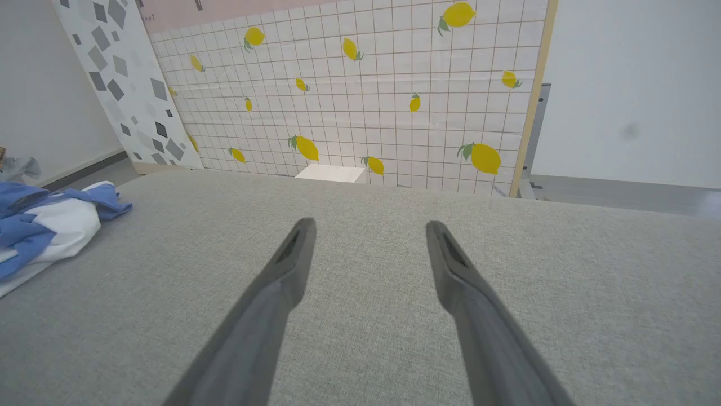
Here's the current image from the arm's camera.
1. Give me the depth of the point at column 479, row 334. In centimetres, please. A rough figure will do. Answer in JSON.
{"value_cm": 7}
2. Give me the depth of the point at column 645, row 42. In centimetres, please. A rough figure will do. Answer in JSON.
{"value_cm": 66}
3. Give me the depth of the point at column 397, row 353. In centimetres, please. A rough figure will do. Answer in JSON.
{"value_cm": 18}
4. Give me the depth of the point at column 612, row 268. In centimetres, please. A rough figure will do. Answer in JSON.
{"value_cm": 22}
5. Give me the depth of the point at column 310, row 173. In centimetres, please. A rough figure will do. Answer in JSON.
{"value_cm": 94}
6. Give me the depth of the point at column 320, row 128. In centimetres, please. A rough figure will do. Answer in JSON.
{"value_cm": 91}
